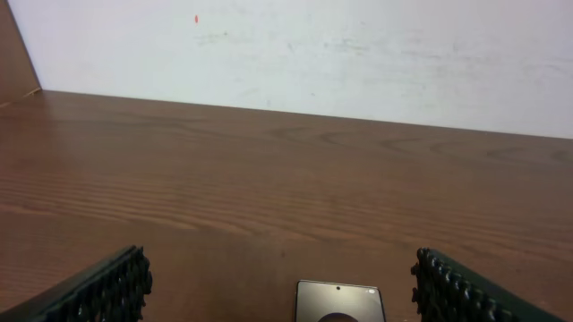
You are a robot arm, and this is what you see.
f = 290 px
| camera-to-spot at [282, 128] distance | 21.7 inches. |
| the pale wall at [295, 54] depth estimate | 21.7 inches. |
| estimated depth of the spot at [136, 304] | 3.6 inches. |
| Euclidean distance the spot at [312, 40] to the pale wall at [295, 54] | 1.6 inches. |
